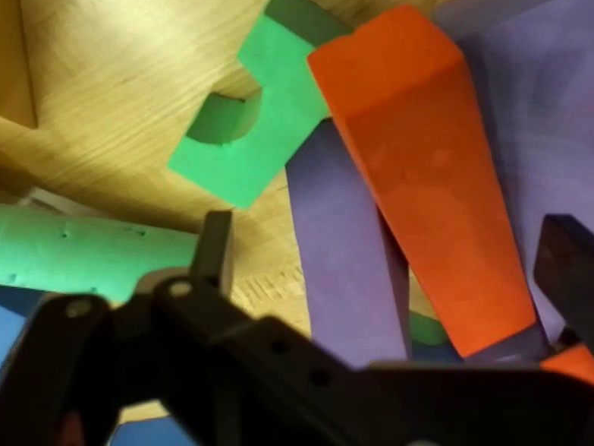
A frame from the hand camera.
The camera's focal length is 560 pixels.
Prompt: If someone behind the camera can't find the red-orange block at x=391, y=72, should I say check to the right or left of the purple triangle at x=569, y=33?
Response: Left

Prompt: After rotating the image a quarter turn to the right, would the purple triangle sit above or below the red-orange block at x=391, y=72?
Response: Below

